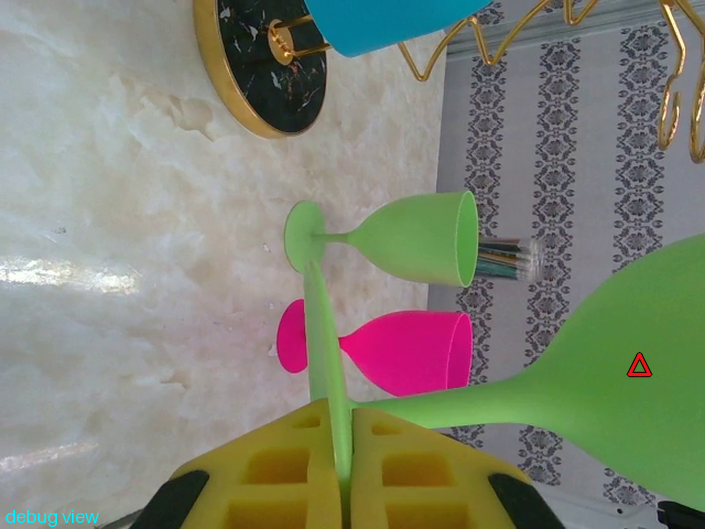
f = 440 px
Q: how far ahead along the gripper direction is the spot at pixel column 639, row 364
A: 1.0 centimetres
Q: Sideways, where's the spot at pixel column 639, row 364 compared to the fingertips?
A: Right: 6.6 centimetres
